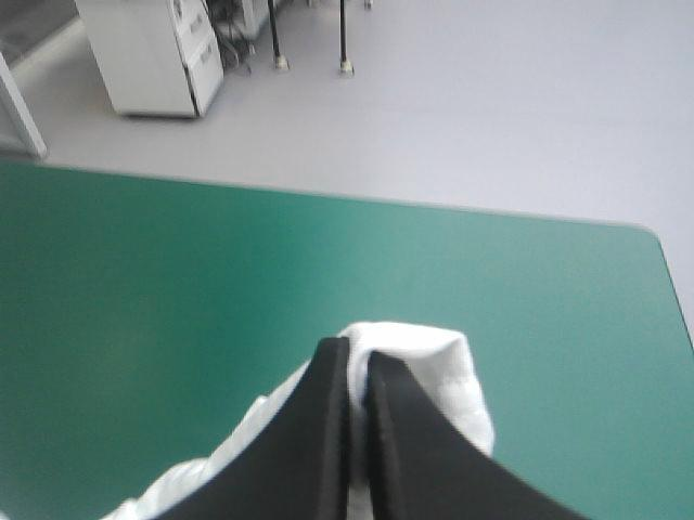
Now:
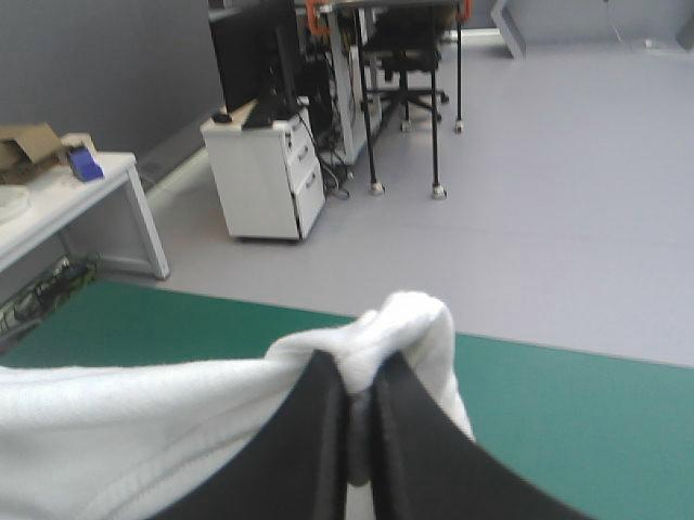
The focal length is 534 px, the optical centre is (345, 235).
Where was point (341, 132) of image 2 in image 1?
[240, 3]
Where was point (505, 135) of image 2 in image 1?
[416, 11]
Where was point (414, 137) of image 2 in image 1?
[321, 12]
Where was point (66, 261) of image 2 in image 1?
out of view
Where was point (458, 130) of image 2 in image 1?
[367, 6]
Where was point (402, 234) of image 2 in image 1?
[308, 115]
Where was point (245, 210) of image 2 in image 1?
[131, 84]
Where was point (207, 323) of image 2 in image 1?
[79, 203]
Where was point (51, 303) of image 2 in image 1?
out of view
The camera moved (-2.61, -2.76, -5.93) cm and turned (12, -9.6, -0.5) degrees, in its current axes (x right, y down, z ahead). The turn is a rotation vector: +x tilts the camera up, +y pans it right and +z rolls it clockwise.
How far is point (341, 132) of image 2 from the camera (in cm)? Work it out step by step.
Match in image 1: (240, 3)
Lens distortion: small
With the camera's turn undone = (240, 3) rotated by (-12, 9.6, 0.5) degrees = (336, 129)
Disparity in x = 336 - 341 = -5 px, too small to triangulate
Estimated depth ≈ 325.1 cm
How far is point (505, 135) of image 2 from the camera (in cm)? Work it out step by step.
Match in image 1: (416, 11)
Lens distortion: small
With the camera's turn undone = (416, 11) rotated by (-12, 9.6, 0.5) degrees = (504, 129)
Disparity in y = 129 - 135 = -6 px, too small to triangulate
Estimated depth ≈ 344.4 cm
